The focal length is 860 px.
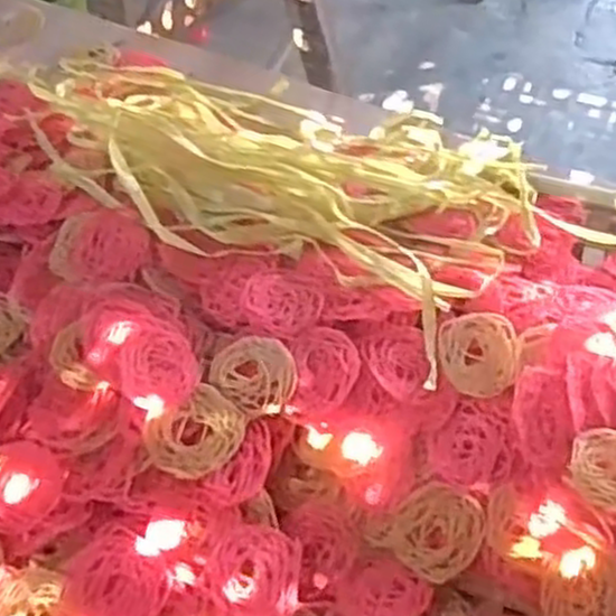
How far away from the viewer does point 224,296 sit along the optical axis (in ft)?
2.306

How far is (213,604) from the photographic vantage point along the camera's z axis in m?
0.604

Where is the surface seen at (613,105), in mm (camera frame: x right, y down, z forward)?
(736, -486, 2011)

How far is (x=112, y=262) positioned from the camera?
72.4cm

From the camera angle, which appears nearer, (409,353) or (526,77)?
(409,353)

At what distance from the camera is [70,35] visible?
1020mm

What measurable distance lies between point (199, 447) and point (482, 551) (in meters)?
0.210

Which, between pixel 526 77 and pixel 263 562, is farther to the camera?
pixel 526 77

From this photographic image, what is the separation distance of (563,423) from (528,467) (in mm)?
40

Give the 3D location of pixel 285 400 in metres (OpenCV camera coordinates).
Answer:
(-0.016, 0.067, 0.653)

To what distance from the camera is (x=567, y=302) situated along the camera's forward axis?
2.336 ft

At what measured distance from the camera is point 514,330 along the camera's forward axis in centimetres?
66.9

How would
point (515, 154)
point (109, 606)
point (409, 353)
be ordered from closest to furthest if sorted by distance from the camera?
point (109, 606)
point (409, 353)
point (515, 154)

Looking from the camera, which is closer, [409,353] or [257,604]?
[257,604]

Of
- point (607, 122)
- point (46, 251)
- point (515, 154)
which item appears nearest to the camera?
point (46, 251)

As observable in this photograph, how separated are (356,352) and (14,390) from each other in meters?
0.261

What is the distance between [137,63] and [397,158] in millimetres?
371

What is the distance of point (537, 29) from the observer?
7.141 feet

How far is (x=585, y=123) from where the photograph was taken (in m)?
2.009

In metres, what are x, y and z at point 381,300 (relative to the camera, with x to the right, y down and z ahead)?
(0.059, -0.007, 0.693)

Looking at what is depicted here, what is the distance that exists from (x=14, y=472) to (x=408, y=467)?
0.927 feet

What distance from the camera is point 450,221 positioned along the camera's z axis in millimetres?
799

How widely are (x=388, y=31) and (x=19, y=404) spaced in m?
1.790
